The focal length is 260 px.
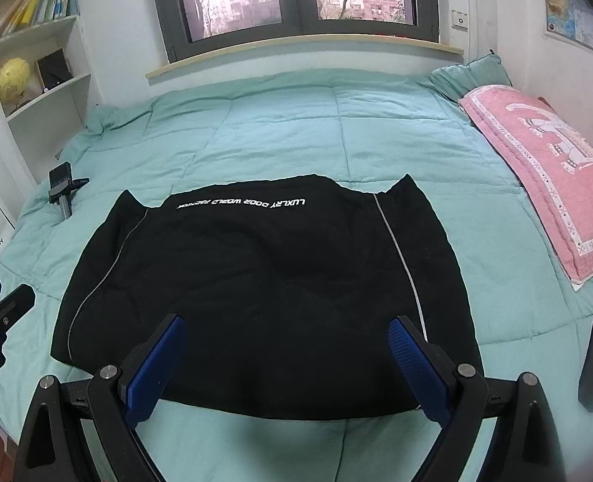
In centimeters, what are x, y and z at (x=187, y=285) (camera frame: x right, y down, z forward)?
(-12.4, 5.0, 27.1)

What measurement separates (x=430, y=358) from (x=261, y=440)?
0.192m

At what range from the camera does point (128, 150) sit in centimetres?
74.9

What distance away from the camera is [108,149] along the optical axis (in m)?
0.775

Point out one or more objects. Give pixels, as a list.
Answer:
- pink patterned pillow [541,164]

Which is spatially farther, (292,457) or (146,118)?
(146,118)

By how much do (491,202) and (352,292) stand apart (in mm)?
387

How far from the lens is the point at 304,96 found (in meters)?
0.810

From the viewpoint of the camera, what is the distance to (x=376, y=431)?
17.8cm

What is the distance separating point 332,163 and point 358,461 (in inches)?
21.13

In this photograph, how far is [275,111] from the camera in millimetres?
773

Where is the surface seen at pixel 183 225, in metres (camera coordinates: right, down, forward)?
(-0.156, -0.022, 0.332)

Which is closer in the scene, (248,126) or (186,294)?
(186,294)

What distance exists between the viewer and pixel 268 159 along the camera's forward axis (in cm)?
59.2

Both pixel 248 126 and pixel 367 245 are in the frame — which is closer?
pixel 367 245

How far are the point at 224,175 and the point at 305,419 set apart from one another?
511mm

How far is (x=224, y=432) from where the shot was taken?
0.187 m

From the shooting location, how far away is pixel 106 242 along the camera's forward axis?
0.326 meters
